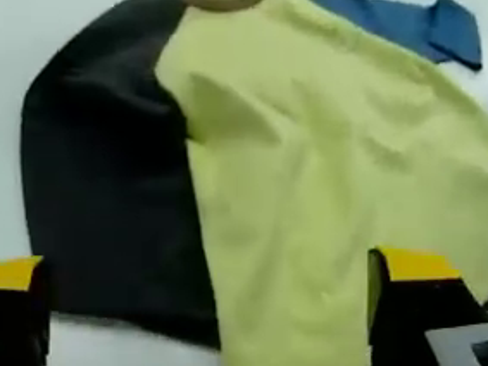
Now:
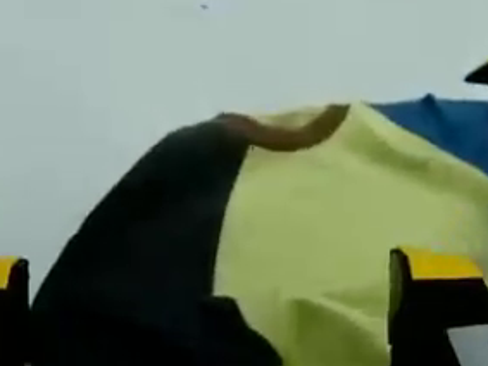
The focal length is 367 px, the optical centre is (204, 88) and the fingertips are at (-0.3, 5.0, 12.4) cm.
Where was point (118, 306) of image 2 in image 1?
[84, 88]
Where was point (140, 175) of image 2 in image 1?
[102, 22]
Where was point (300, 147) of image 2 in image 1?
[229, 11]
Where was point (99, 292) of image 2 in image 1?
[67, 81]
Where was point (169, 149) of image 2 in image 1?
[128, 6]
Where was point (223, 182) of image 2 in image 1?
[165, 28]
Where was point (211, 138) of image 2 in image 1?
[157, 1]
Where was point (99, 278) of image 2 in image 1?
[67, 76]
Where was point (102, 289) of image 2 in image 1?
[69, 80]
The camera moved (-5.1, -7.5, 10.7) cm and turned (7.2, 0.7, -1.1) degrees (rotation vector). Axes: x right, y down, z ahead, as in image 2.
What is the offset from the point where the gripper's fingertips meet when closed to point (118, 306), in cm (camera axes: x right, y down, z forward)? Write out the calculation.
Same point in image 1: (84, 88)
Lens distortion: too large to triangulate
Estimated depth ≈ 15.2 cm
Right of the camera ≈ -4.2 cm
Down from the camera ≈ 10.6 cm
From the fingertips = (right, down, depth) - fingertips = (-4.2, 10.6, 15.2) - (-0.3, 5.0, 12.4) = (-3.9, 5.6, 2.8) cm
Between the fingers? no
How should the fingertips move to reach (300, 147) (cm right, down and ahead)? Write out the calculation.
Same point in image 1: (229, 11)
Lens distortion: small
With the camera's turn undone = (229, 11) rotated by (-7.2, -0.7, 1.1) degrees = (225, 59)
Shift in y = 59 - 147 = -88 px
Pixels from centre = 59 - 88 = -29 px
Depth = (focal length × move down - pixels from centre × move ahead) / shift = (367 × (-7.5) - (-29) × 10.7) / (-88) = (-2752.5 - (-310.3)) / (-88) = -2442.2 / (-88) = 27.8 cm
Right of the camera ≈ 7.5 cm
Down from the camera ≈ 4.6 cm
From the fingertips = (right, down, depth) - fingertips = (7.5, 4.6, 27.8) - (-0.3, 5.0, 12.4) = (7.8, -0.4, 15.4) cm
Between the fingers? no
